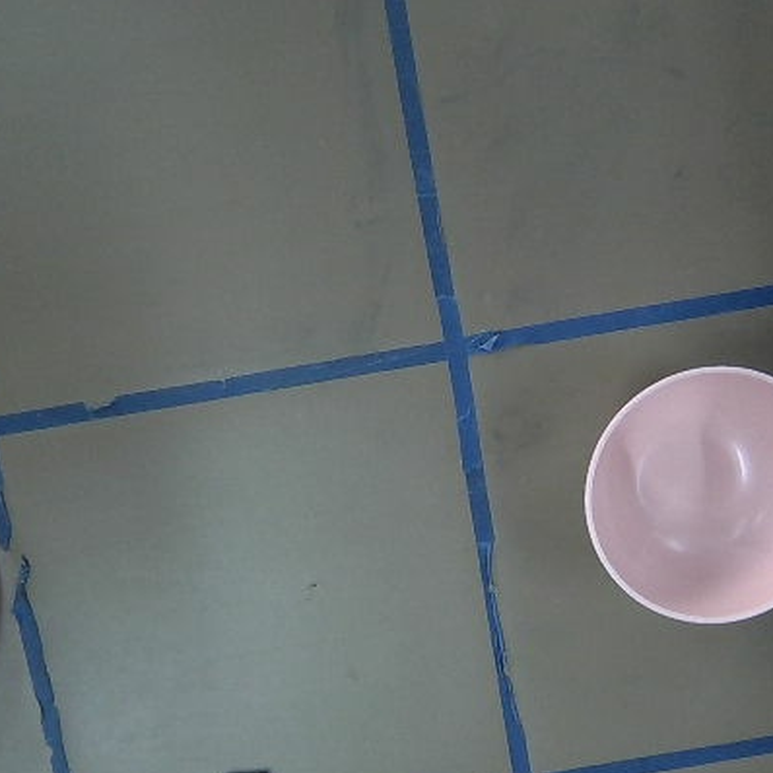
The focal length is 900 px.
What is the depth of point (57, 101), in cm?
43.2
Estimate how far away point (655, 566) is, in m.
0.450
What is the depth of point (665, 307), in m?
0.453
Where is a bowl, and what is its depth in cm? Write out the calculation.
Position in the image: (715, 470)
Opposite edges: (714, 368), (714, 622)
Size in the image = 622 - 368 = 254 px
Actual size ≈ 11.9 cm
Distance = focal length × actual size / size in the image = 900 × 11.9 / 254 = 42.2 cm
